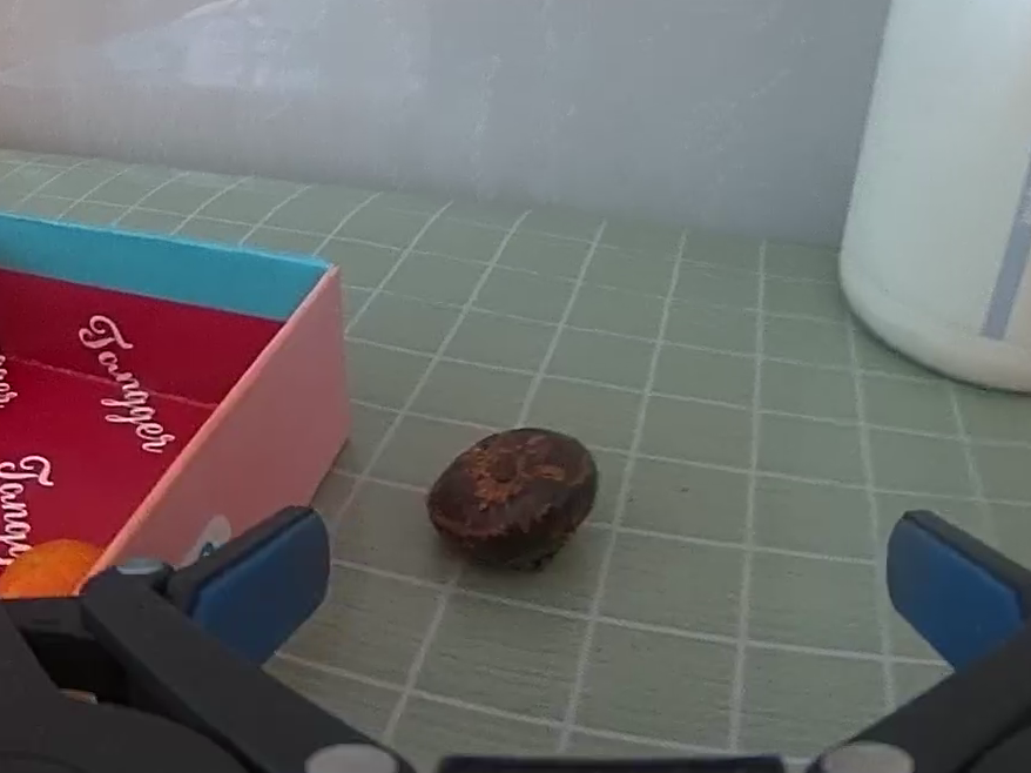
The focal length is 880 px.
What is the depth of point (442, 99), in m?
0.43
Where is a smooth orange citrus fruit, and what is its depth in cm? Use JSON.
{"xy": [48, 570], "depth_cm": 14.8}
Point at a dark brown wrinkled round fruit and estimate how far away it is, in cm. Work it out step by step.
Location: (512, 501)
Edges: (465, 553), (565, 436)
Apparent size = sqrt((565 - 465)**2 + (553 - 436)**2) = 154 px
Actual size ~ 3.9 cm
Distance from the camera = focal length * actual size / apparent size = 880 * 3.9 / 154 = 22.3 cm
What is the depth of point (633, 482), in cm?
25.2
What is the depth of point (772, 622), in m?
0.21
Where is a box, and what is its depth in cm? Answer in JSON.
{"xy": [140, 395], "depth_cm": 25.5}
